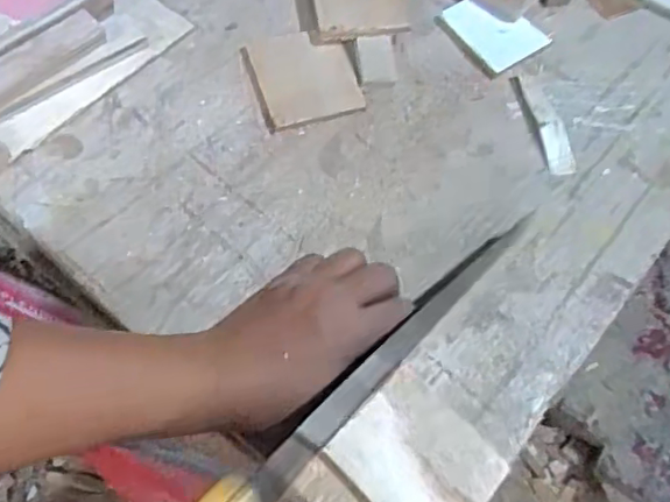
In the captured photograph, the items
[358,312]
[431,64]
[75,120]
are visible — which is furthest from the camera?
[431,64]

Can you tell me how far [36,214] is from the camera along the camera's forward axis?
436mm

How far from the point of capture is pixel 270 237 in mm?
455

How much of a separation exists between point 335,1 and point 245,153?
154mm

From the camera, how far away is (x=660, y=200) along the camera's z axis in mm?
515

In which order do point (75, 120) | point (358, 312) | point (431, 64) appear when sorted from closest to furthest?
1. point (358, 312)
2. point (75, 120)
3. point (431, 64)

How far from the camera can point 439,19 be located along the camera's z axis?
0.558 metres

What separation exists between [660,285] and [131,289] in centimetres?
98.0

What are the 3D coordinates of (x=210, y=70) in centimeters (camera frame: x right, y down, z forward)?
(-9.4, -13.6, 50.9)

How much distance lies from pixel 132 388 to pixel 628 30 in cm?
49.8

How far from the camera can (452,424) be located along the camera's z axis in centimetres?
41.3

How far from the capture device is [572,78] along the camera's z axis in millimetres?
561

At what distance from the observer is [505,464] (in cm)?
40.6

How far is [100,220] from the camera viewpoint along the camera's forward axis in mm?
443

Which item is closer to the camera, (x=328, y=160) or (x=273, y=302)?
(x=273, y=302)

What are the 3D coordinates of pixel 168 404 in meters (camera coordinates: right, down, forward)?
(-0.085, 0.078, 0.347)

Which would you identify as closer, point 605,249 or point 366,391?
point 366,391

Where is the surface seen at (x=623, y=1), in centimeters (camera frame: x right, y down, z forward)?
(24.8, -21.5, 60.1)

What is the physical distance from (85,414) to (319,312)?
133 millimetres

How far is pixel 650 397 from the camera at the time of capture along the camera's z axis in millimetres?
1069

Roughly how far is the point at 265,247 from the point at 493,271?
0.498 ft

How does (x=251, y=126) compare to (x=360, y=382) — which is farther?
(x=251, y=126)

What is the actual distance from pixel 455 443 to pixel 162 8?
15.21 inches
